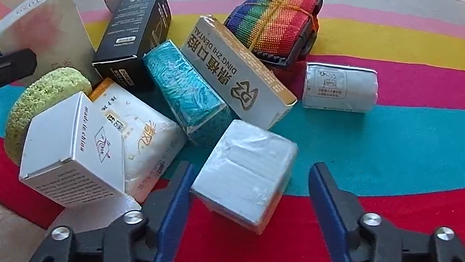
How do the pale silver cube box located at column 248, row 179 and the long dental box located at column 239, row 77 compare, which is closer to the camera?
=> pale silver cube box
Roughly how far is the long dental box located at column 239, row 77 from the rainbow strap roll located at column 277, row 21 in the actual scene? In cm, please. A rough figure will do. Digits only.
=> 5
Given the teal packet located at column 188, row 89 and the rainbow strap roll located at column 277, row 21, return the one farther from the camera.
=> rainbow strap roll
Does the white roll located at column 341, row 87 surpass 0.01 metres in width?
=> Yes.
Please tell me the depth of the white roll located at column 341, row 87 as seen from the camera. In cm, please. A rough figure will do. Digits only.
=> 15
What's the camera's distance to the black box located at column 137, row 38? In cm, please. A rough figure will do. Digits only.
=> 17
